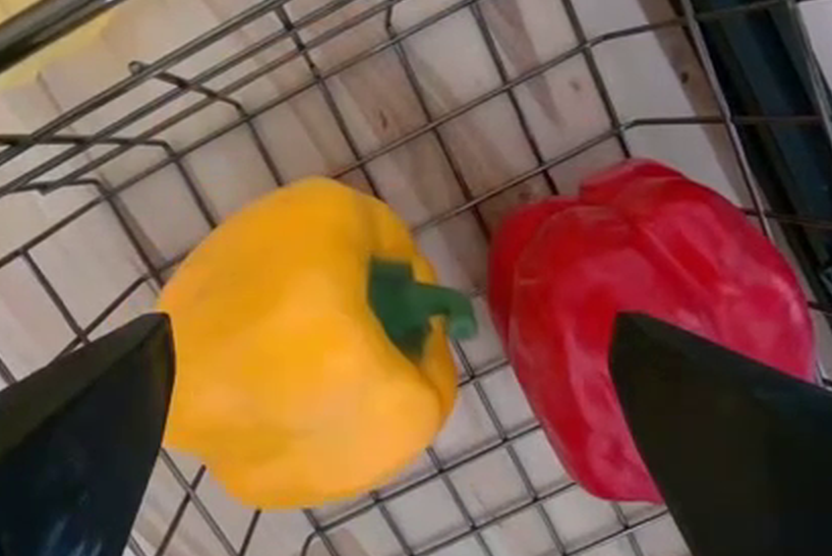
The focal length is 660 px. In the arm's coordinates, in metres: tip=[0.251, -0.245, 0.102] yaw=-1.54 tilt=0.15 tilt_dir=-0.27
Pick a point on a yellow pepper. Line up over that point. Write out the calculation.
Yellow pepper: at (306, 341)
Where the gripper would land: (375, 285)
Error right in the picture ≈ -0.014 m
Error up in the picture ≈ -0.010 m
Picture right, in the arm's axes = (cos(yaw), sin(yaw)) = (cos(-1.54), sin(-1.54)) = (0.031, -1.000)
Picture up, in the arm's axes = (-sin(yaw), cos(yaw)) = (1.000, 0.031)
Move = error right * picture right + error up * picture up = -0.014 * (0.031, -1.000) + (-0.010) * (1.000, 0.031) = (-0.010, 0.014) m
Target = tip + move = (0.251, -0.245) + (-0.010, 0.014) = (0.241, -0.231) m
Distance to move = sqrt((-0.010)^2 + 0.014^2) = 0.017 m
Lined up before the move (within 0.02 m)? 0.017 < 0.02, so yes
